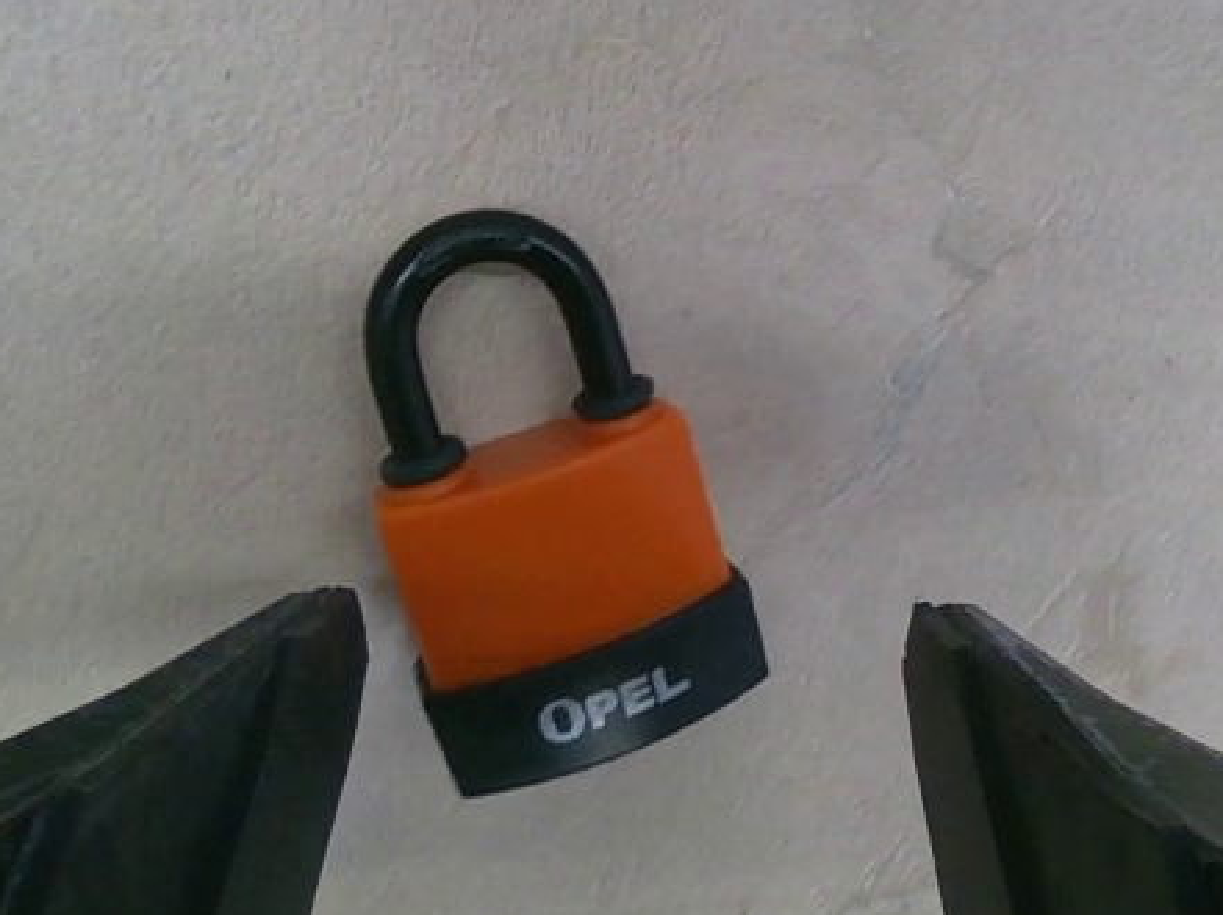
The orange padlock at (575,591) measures 4.1 centimeters across.
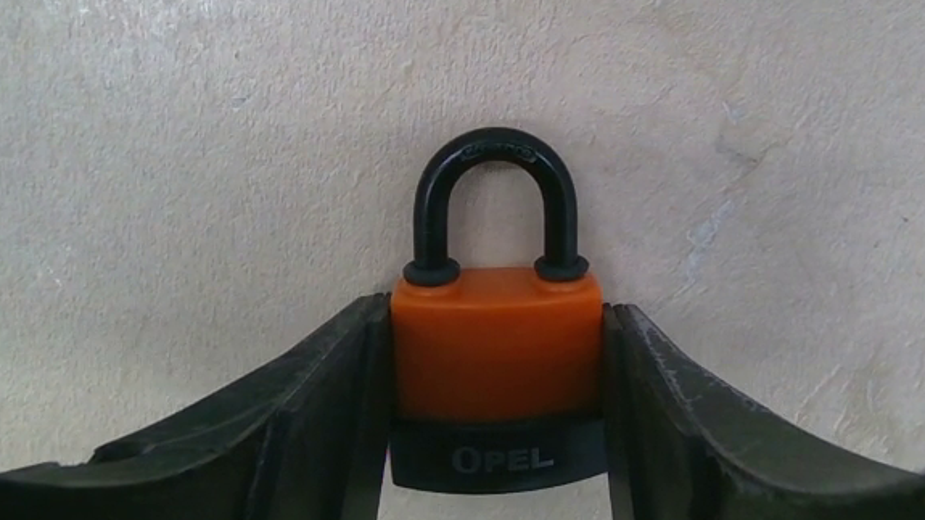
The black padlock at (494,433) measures 4.0 centimeters across.
